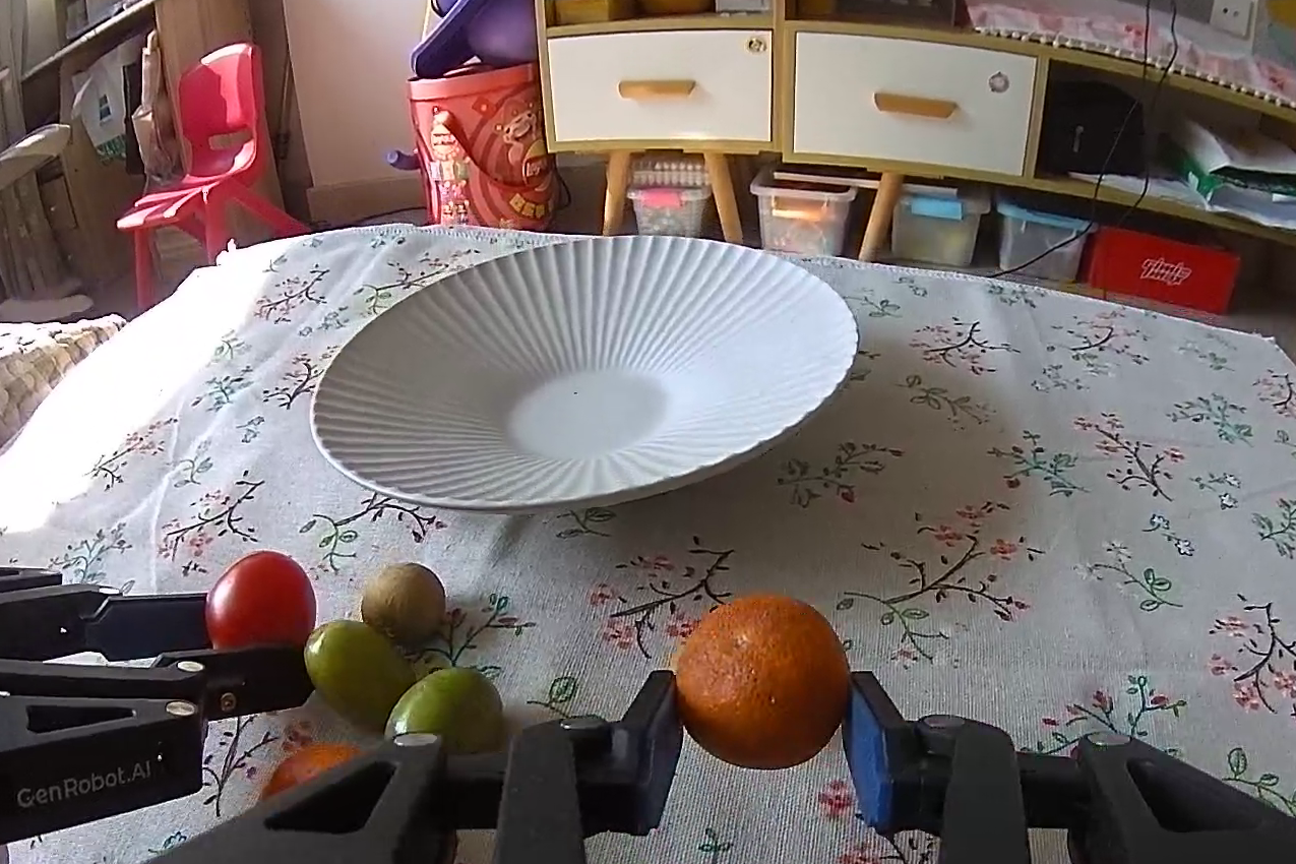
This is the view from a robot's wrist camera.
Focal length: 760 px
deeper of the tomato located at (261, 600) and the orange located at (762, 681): tomato
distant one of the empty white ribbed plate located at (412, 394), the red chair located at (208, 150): red chair
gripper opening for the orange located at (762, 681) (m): 0.031
